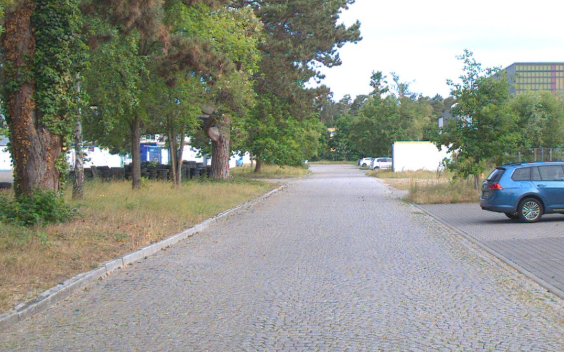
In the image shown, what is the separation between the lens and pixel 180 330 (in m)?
7.97

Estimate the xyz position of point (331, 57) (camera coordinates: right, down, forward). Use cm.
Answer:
(260, -600, 4486)

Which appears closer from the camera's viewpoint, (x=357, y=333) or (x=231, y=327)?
(x=357, y=333)

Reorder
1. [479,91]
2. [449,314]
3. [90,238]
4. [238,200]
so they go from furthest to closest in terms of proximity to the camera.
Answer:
[479,91] → [238,200] → [90,238] → [449,314]

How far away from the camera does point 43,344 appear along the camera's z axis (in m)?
7.59

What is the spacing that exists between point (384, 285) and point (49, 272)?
4.31 metres

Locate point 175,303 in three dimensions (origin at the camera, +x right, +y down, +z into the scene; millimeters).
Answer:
(-1162, 1331, 9468)

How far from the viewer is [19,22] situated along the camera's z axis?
1604 cm

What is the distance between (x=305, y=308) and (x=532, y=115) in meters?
62.3

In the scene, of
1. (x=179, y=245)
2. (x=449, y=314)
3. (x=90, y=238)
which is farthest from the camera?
(x=179, y=245)

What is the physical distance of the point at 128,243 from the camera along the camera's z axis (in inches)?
584

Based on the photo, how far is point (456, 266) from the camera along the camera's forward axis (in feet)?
41.4

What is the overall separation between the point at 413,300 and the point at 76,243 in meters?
5.71

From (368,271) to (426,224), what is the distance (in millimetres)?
9183

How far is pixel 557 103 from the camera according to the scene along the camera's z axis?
67.4 metres

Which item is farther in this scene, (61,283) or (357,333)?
(61,283)

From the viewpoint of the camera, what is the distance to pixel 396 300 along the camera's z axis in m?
9.30

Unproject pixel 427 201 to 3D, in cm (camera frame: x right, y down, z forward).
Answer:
(542, 91, 3123)

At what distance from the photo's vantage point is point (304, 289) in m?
10.3

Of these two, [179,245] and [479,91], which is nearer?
[179,245]

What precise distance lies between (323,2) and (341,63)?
35.9 ft

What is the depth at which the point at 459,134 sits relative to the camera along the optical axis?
31.7 metres

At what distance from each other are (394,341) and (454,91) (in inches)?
1054
